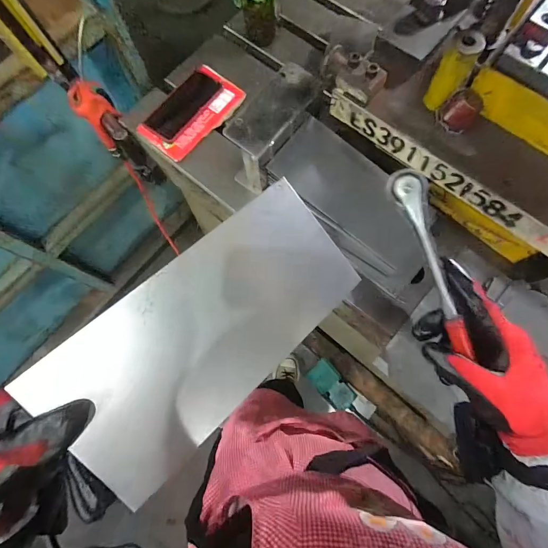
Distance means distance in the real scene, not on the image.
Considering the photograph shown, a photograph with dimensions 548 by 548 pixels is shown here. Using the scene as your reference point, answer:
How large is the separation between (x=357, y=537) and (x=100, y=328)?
22.2cm

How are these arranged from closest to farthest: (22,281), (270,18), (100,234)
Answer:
(270,18)
(22,281)
(100,234)

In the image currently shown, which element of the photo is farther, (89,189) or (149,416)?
(89,189)

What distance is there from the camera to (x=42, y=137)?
35.40 inches

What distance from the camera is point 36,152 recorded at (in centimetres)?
91.4

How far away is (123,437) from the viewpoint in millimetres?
239

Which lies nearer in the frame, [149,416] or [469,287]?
[149,416]

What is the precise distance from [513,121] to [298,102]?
0.30m

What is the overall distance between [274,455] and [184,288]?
27.8 cm

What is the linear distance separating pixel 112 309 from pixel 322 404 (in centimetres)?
114.3

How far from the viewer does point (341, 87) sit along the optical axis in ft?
1.65

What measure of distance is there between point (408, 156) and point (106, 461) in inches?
20.72

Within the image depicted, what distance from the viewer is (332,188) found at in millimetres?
539

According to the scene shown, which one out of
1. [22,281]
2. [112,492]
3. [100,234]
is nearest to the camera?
[112,492]

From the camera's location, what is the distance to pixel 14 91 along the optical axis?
30.12 inches

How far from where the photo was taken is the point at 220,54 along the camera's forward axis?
2.406 ft

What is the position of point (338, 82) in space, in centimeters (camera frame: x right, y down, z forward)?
(9.7, -28.5, 49.9)

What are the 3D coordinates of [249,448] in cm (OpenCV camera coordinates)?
(-3.3, 23.4, 44.4)

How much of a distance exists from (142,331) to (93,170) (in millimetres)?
1025

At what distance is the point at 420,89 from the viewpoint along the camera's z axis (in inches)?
20.56

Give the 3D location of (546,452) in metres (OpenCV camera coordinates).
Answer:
(0.222, 0.145, 0.262)

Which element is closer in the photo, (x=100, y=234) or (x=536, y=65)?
(x=536, y=65)

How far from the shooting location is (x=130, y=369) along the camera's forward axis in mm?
246
